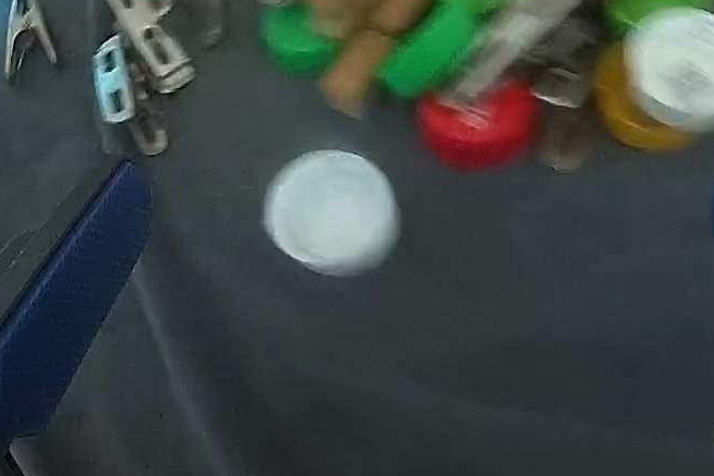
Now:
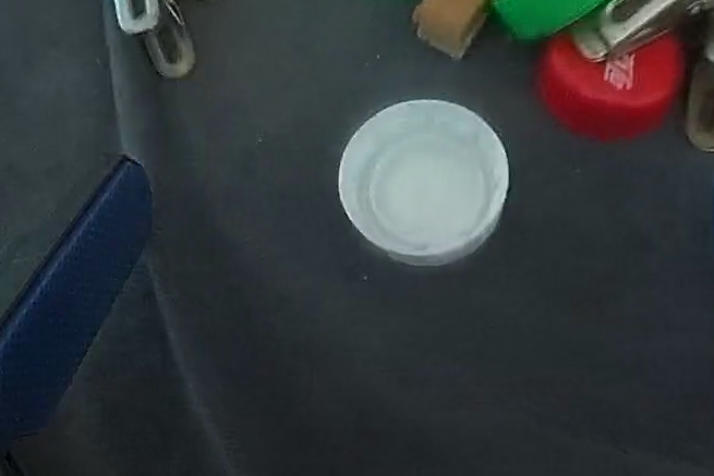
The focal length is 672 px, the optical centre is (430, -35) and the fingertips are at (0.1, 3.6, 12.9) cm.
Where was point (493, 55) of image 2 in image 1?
[384, 112]
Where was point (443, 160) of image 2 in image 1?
[347, 196]
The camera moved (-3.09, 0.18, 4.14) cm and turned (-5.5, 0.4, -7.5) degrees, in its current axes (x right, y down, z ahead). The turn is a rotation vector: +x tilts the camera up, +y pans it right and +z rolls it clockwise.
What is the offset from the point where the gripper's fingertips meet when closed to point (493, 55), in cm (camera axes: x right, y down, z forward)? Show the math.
Match in image 1: (384, 112)
Lens distortion: small
Without the rotation = (384, 112) rotated by (5.5, -0.4, 7.5) degrees = (366, 38)
Parallax in x = 366 - 493 = -127 px
Pixels from centre = 366 - 430 = -64 px
Depth = (focal length * move right - pixels from centre * move ahead) / parallax = (672 * (-3.09) - (-64) * 4.14) / (-127) = (-2076.48 - (-264.96)) / (-127) = -1811.52 / (-127) = 14.3 cm
Right of the camera = (x - centre x) * depth / focal length = (493 - 430) * 14.3 / 672 = 1.3 cm
Down from the camera = (y - centre y) * depth / focal length = (55 - (-35)) * 14.3 / 672 = 1.9 cm
From the fingertips = (right, down, depth) - fingertips = (1.3, 1.9, 14.3) - (0.1, 3.6, 12.9) = (1.2, -1.7, 1.4) cm
Between the fingers? no
